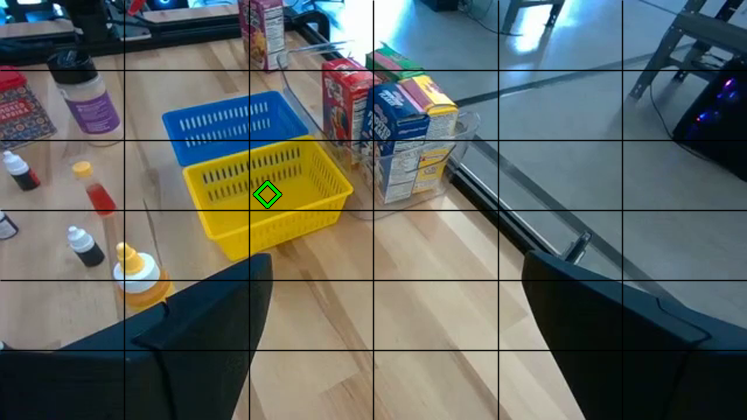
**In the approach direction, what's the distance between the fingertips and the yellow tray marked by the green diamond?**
about 35 cm

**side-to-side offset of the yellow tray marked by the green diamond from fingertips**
left: 14 cm

